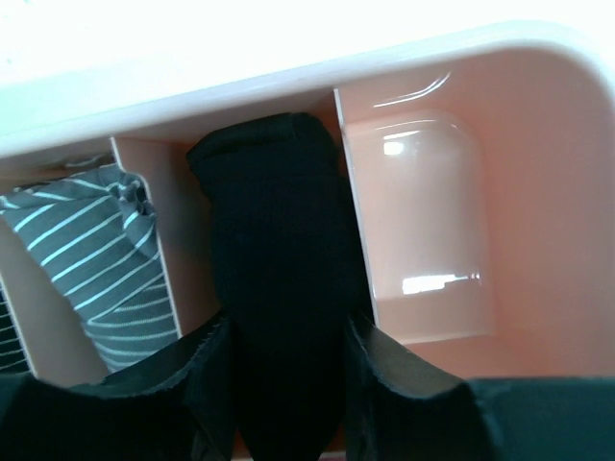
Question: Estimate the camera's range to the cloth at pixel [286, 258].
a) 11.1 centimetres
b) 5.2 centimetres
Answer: a) 11.1 centimetres

